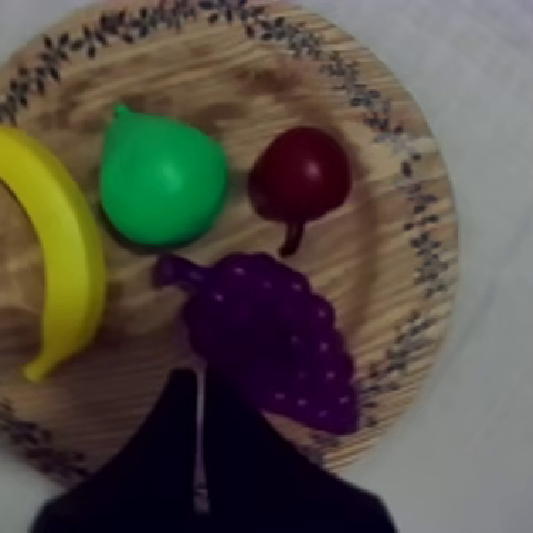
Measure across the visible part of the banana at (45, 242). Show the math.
Physical span ≈ 13.3 cm
Opposite edges: (14, 128), (75, 353)
Apparent span = √((75 - 14)² + (353 - 128)²) = 233 px
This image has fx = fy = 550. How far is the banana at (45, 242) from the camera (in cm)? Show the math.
Distance from the camera = focal length · physical span / apparent span = 550 · 13.3 / 233 = 31.4 cm
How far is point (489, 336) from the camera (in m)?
0.31
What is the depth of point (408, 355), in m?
0.30
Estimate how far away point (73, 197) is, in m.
0.29
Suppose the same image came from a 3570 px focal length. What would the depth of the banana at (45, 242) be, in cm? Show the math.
Distance from the camera = focal length · physical span / apparent span = 3570 · 13.3 / 233 = 203.8 cm
